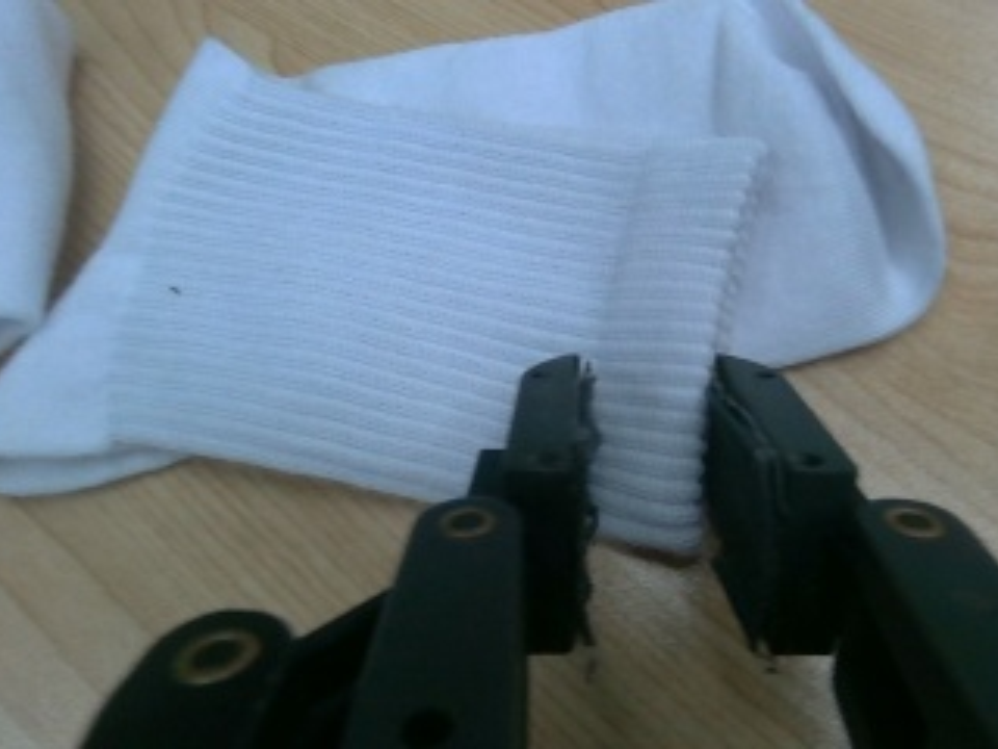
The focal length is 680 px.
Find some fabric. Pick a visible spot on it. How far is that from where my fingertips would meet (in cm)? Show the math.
Where the fingertips would meet: pixel (642, 413), depth ≈ 11.2 cm
Fabric: pixel (422, 220), depth ≈ 12.4 cm
Ahead = object depth - fingertip depth = 12.4 - 11.2 = 1.2 cm
Right of the fingertips ≈ -3.9 cm
Down from the fingertips ≈ -3.5 cm
Distance = √(ahead² + right² + down²) = √(1.2² + (-3.9)² + (-3.5)²) = 5.4 cm
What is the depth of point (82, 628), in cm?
11.0
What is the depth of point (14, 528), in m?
0.117
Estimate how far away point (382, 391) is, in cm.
11.2
